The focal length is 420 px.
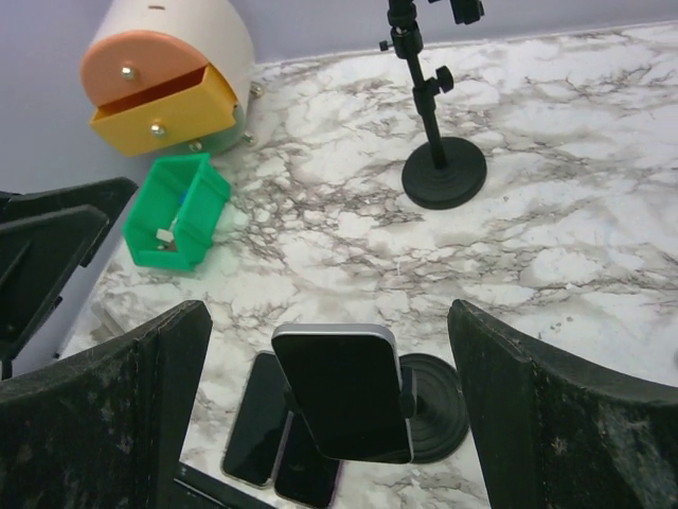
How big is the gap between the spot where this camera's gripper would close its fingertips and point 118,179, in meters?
0.231

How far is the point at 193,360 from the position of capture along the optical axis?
134 millimetres

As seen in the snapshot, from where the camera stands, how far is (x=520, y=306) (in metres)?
0.455

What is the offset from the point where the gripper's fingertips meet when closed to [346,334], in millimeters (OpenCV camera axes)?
(8, 21, 70)

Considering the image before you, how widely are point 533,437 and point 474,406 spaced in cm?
3.9

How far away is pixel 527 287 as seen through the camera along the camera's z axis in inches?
18.17

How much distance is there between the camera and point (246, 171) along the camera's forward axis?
0.719 m

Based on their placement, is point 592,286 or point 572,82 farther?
point 572,82

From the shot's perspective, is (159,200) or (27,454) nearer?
(27,454)

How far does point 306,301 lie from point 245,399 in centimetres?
14.5

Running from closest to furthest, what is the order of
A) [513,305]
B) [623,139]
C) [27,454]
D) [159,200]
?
[27,454] → [513,305] → [623,139] → [159,200]

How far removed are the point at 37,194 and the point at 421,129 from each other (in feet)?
1.608

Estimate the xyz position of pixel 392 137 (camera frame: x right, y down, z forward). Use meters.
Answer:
(0.076, -0.183, 0.633)

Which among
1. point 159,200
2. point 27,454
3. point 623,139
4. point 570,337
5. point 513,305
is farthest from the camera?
point 159,200

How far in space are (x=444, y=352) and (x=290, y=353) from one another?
0.896 ft

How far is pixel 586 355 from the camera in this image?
1.347 feet

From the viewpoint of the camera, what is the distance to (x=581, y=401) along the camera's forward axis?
2.60 inches

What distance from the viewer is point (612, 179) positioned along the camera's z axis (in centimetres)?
48.0

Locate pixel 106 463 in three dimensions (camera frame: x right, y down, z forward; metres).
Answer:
(-0.050, 0.043, 0.086)

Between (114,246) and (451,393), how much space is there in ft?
2.224

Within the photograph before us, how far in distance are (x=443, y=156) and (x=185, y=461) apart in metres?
0.506

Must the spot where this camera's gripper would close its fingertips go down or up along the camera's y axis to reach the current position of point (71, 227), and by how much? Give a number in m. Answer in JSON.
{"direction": "up", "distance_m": 0.035}

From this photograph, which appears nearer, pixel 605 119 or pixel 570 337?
pixel 570 337

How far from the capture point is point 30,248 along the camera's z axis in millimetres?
207

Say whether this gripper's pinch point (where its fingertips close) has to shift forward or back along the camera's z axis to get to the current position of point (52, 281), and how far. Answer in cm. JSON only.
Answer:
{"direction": "forward", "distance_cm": 6.6}

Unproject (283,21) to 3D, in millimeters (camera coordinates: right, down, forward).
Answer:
(-108, -432, 756)

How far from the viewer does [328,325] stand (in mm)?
225
